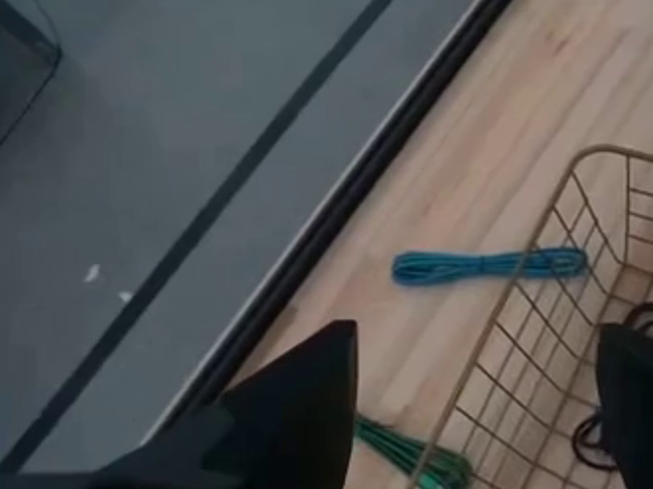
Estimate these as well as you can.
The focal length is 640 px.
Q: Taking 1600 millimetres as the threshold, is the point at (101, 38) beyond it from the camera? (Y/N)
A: Y.
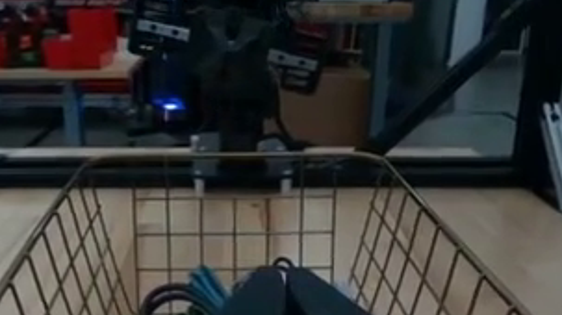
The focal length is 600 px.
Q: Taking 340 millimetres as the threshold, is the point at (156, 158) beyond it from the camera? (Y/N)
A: Y.
